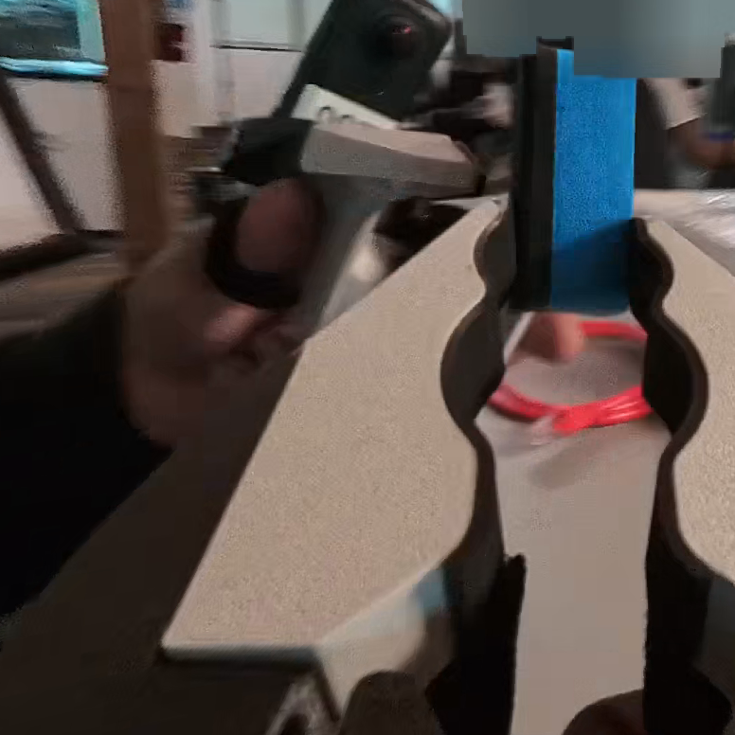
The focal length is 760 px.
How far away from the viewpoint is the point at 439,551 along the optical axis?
0.074 metres

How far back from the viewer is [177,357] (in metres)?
0.292

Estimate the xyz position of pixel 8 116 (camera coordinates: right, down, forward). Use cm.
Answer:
(-26.7, -20.7, 69.1)

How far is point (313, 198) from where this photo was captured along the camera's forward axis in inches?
8.85

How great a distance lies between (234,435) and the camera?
92 millimetres

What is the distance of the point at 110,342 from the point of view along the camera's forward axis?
32.2 centimetres

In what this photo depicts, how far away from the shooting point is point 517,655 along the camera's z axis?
0.255 m

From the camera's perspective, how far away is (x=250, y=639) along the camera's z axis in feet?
0.238

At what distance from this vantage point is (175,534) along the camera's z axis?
83mm

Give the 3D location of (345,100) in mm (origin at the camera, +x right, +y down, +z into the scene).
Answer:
(-6, -108, 308)

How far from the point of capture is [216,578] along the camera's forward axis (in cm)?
7.8

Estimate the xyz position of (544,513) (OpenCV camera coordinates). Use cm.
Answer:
(7.7, 6.1, 32.3)
